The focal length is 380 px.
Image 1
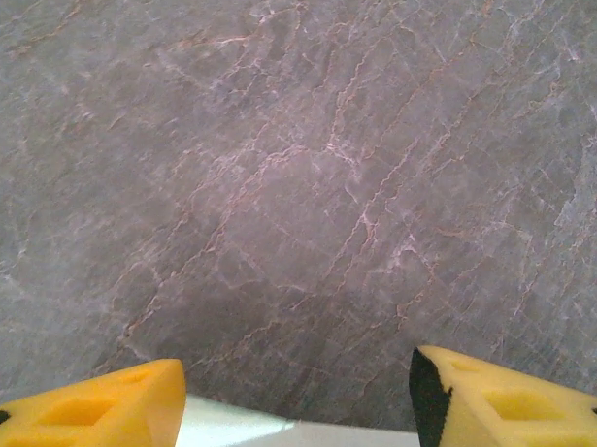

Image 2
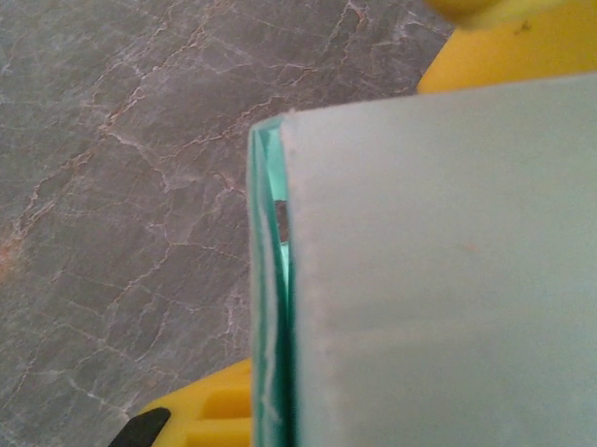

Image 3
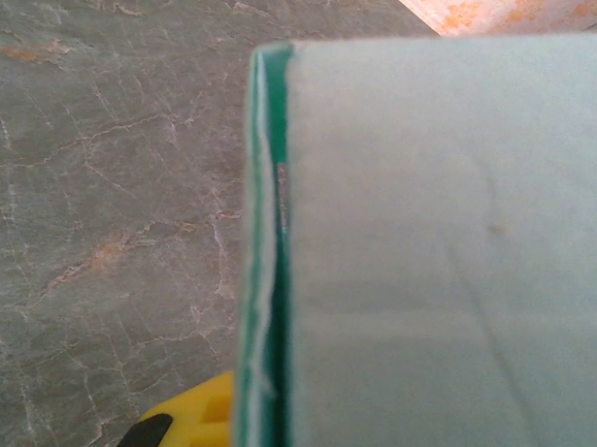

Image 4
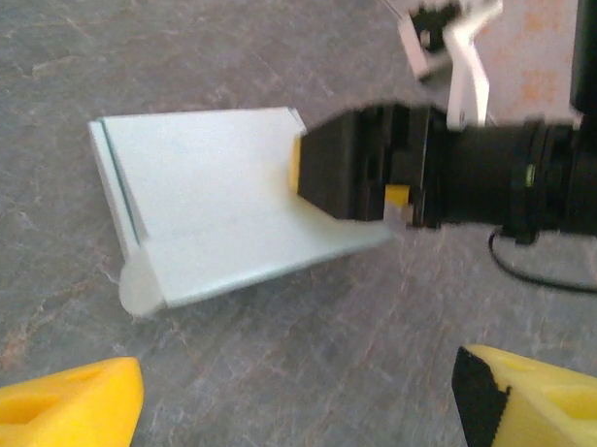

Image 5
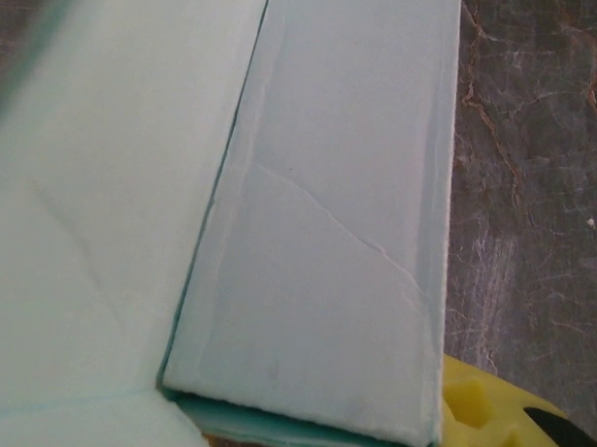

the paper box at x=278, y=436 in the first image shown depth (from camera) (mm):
200
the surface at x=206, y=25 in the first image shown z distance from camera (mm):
195
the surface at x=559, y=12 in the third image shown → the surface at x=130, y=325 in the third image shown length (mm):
681
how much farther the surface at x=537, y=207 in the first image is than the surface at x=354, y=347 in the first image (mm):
38
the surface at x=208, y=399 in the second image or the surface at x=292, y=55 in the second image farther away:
surface at x=292, y=55 in the second image
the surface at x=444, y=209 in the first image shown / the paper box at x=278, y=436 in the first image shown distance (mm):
160
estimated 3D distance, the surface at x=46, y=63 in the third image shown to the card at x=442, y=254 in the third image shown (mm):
199
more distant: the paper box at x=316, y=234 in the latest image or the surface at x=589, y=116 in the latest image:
surface at x=589, y=116 in the latest image
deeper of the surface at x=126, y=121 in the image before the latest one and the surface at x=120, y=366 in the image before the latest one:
surface at x=126, y=121 in the image before the latest one
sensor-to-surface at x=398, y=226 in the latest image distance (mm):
61
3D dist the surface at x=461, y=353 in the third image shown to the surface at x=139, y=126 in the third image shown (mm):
194
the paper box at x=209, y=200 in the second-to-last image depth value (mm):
228
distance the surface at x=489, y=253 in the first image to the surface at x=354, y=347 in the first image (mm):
106
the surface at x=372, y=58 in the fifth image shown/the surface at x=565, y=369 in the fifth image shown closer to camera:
surface at x=372, y=58 in the fifth image shown
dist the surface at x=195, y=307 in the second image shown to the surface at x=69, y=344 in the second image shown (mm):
43
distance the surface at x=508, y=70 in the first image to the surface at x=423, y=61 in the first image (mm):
63
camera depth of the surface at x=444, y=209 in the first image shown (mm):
233
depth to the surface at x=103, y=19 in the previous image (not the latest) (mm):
333
